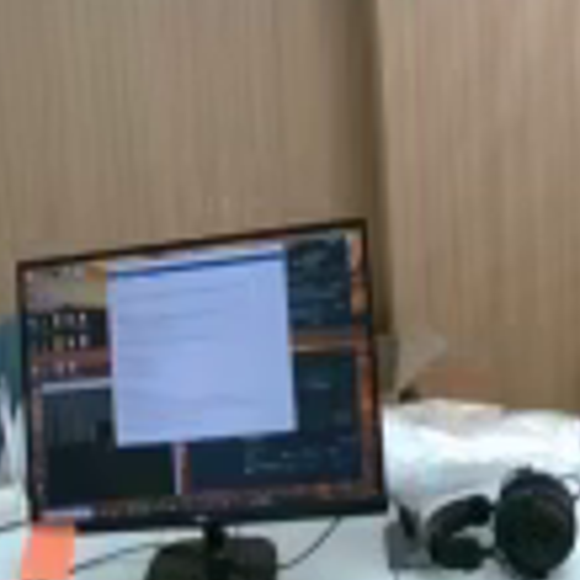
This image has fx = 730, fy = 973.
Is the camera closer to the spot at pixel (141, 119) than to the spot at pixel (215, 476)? No.
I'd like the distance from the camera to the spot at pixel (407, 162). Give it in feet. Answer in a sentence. Looking through the camera, the spot at pixel (407, 162) is about 8.4 feet away.
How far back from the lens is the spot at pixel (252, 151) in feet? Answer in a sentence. The scene depth at the spot at pixel (252, 151) is 9.1 feet.
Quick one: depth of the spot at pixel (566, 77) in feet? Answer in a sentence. Along the camera's viewing axis, the spot at pixel (566, 77) is 8.6 feet out.
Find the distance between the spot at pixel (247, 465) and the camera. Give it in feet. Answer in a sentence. Judging by eye, the spot at pixel (247, 465) is 3.5 feet from the camera.
